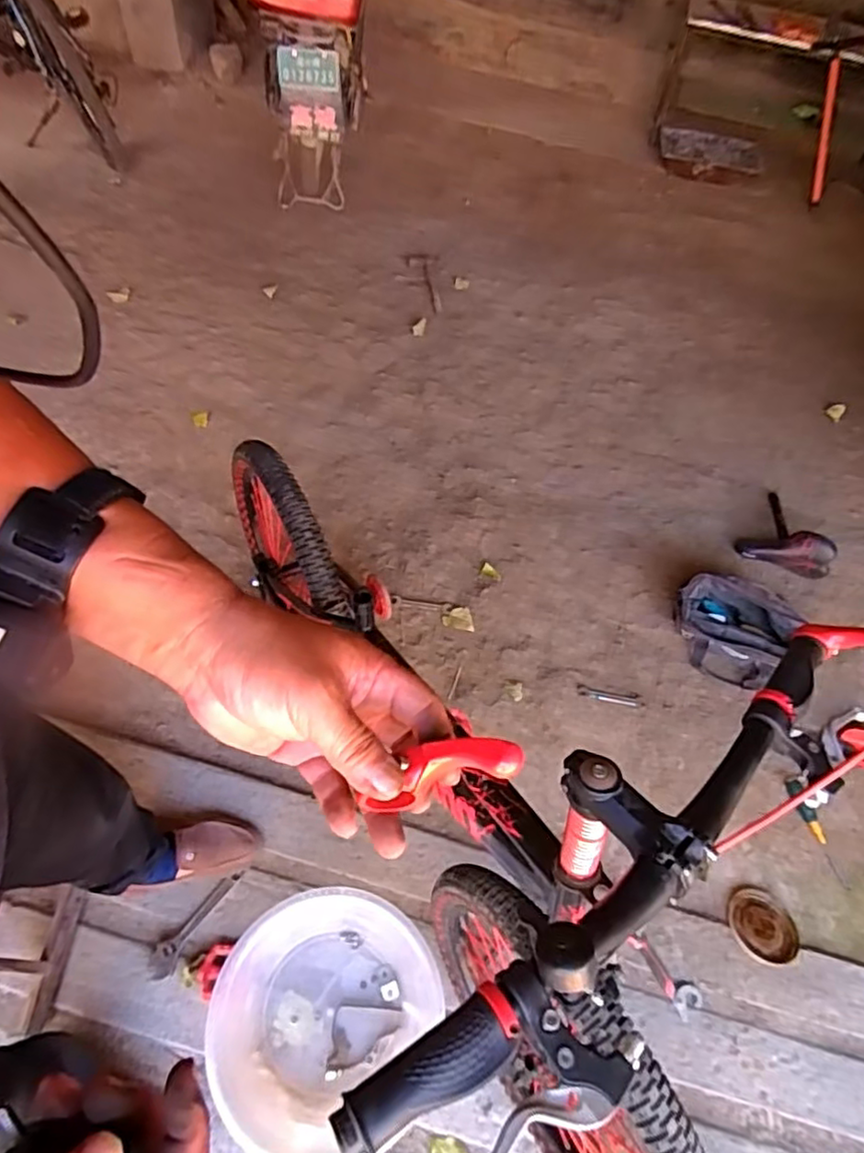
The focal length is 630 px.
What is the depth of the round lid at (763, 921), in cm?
117.7
